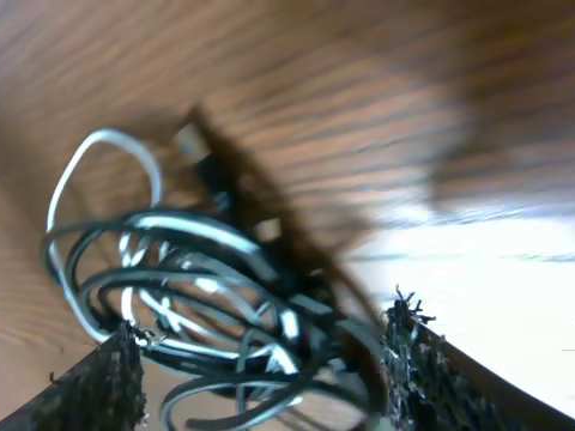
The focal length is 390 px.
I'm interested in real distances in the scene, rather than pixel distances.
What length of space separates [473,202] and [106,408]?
105 millimetres

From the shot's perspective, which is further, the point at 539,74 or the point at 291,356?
the point at 291,356

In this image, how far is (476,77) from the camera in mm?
101

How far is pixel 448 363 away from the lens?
7.2cm

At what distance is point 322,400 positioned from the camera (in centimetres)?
17.8

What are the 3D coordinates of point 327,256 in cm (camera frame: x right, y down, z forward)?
(1.4, 1.5, 14.3)

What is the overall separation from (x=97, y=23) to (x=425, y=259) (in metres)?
0.148

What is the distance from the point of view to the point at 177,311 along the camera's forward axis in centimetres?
19.1

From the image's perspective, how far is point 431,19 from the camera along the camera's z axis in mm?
99

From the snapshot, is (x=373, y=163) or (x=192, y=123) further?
(x=192, y=123)

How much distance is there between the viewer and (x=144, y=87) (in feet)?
0.485

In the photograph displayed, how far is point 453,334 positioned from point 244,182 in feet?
0.291

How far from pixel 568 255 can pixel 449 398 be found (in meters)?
0.064

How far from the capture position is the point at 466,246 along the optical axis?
0.120 metres

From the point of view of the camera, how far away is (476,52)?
0.323 feet

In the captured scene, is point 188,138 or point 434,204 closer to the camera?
point 434,204

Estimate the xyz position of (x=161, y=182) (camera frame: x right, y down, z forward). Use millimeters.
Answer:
(-55, -14, 165)

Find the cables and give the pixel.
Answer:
(232, 313)
